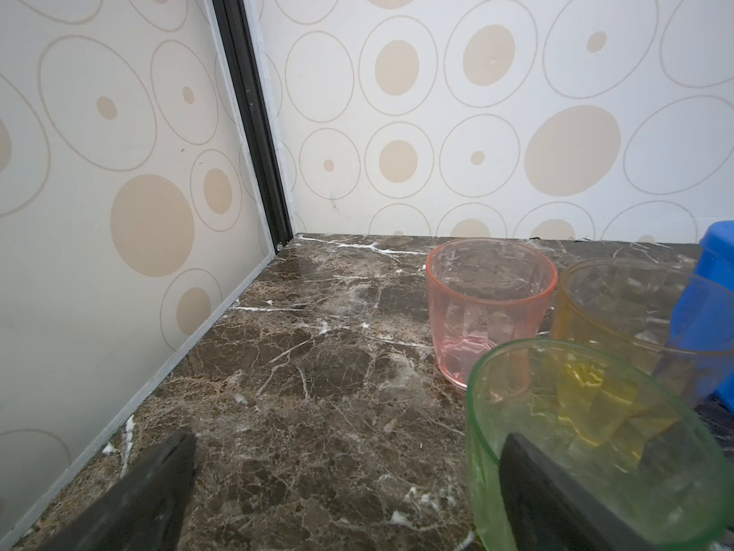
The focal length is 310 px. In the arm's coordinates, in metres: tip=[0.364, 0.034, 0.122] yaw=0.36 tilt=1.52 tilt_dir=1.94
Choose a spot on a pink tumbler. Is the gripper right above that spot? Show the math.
Pink tumbler: at (489, 306)
Where the gripper would land: below the picture
Error right in the picture ≈ 0.085 m
Error up in the picture ≈ 0.096 m
Picture right, in the arm's axes = (cos(yaw), sin(yaw)) = (cos(0.36), sin(0.36)) = (0.936, 0.352)
Picture up, in the arm's axes = (-sin(yaw), cos(yaw)) = (-0.352, 0.936)
Move = error right · picture right + error up · picture up = 0.085 · (0.936, 0.352) + 0.096 · (-0.352, 0.936) = (0.046, 0.120) m
New position = tip + move = (0.364, 0.034) + (0.046, 0.120) = (0.410, 0.154) m
Length of the move = √(0.046² + 0.120²) = 0.129 m
Lined up (within 0.02 m)? 0.129 ≥ 0.02, so no
